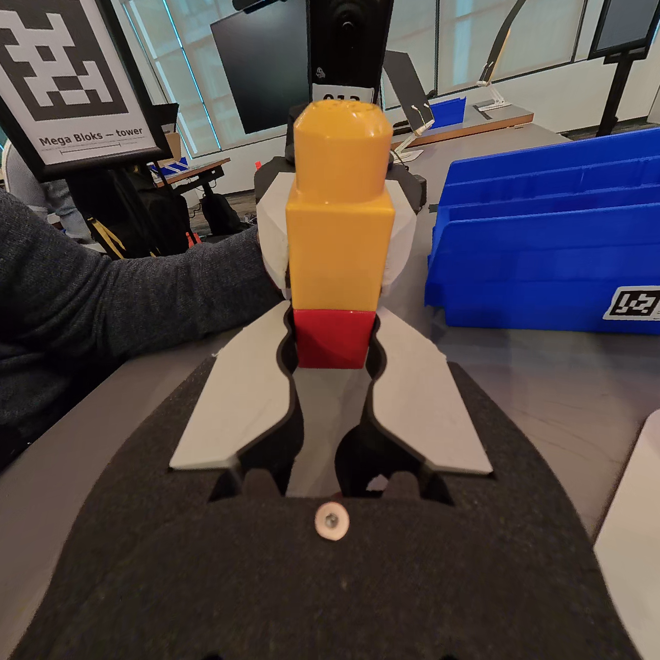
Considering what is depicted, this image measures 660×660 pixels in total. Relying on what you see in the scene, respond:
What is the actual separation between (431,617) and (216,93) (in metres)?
6.20

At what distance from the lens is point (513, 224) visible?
181 millimetres

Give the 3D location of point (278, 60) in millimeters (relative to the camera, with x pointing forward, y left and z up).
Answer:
(2904, 543, 2825)

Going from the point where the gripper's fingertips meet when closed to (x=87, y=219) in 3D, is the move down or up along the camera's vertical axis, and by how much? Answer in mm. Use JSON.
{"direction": "up", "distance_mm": 506}

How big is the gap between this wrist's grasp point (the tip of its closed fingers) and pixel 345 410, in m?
0.10

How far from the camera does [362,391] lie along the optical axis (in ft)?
0.74

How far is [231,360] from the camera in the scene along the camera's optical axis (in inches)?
3.57

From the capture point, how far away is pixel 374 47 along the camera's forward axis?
0.15 metres

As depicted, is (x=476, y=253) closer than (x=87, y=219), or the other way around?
(x=476, y=253)

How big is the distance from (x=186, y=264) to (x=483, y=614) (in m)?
0.33

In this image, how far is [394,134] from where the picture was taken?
5.759 feet

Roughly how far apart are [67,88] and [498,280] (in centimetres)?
76.7

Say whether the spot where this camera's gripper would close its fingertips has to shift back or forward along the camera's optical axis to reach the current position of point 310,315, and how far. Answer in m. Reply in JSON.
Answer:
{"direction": "back", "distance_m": 0.035}

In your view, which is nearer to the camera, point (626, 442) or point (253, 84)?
point (626, 442)

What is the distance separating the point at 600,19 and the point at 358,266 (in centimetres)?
187.3

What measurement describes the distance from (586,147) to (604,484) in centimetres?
33.6

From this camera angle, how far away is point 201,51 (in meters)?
4.20

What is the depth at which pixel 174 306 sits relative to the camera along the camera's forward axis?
0.30 m

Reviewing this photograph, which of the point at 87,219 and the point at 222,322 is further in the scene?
the point at 87,219

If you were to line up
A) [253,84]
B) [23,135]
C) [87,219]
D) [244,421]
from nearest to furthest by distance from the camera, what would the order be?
[244,421]
[23,135]
[87,219]
[253,84]

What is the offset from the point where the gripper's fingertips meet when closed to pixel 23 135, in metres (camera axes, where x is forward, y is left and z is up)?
(0.336, 0.531, 0.325)

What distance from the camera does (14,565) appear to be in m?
0.17

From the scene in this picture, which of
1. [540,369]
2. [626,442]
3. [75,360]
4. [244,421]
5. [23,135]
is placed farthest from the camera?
[23,135]

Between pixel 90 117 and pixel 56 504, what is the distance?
66.9 cm

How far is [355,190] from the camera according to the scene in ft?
0.26

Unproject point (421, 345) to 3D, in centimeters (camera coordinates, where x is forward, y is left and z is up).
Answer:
(10.0, -3.3, -0.5)

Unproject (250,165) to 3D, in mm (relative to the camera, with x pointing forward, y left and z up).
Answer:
(4758, 1367, 2826)
